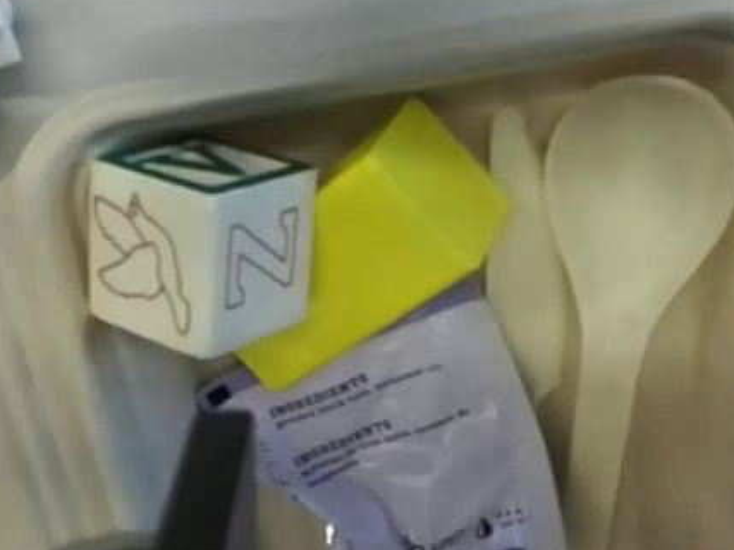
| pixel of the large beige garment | Not in frame. |
| food pack in view | True. |
| pixel of the yellow block | (392, 243) |
